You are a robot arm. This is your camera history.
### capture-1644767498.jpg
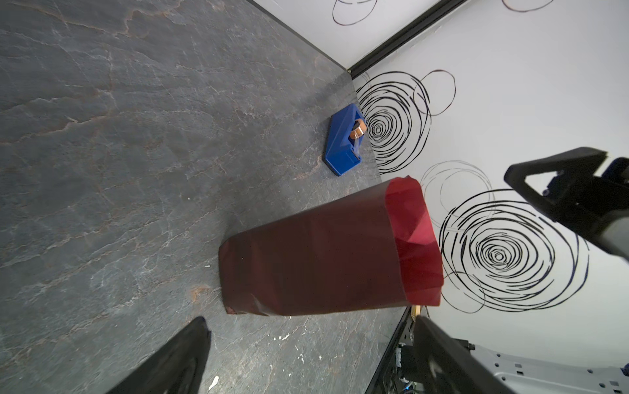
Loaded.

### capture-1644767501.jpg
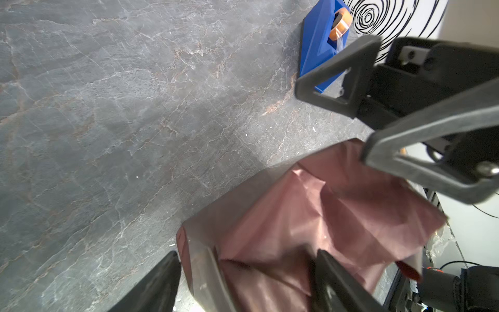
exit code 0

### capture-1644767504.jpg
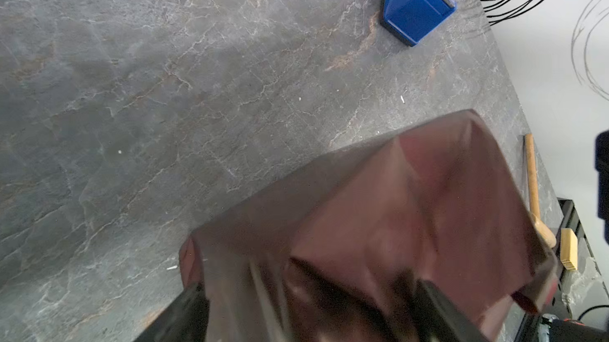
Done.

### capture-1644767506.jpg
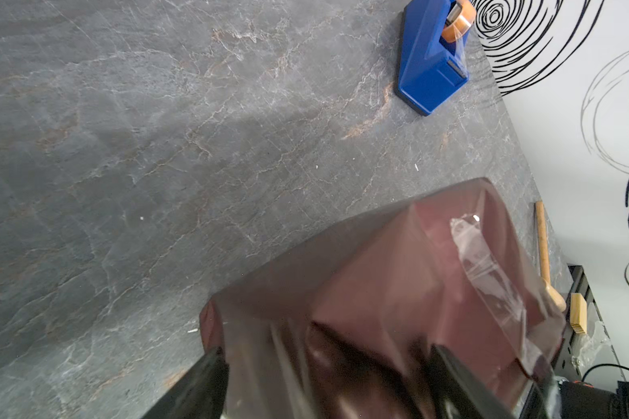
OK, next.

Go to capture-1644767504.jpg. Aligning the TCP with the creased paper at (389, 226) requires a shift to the right.
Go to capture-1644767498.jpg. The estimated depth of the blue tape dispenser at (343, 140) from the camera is forty-seven centimetres.
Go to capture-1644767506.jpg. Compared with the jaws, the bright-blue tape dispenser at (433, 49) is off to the right.
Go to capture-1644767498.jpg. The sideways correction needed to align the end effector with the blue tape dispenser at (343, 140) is seven centimetres right.
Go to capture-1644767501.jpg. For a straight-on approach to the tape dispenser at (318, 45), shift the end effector twelve centimetres right and eleven centimetres up.
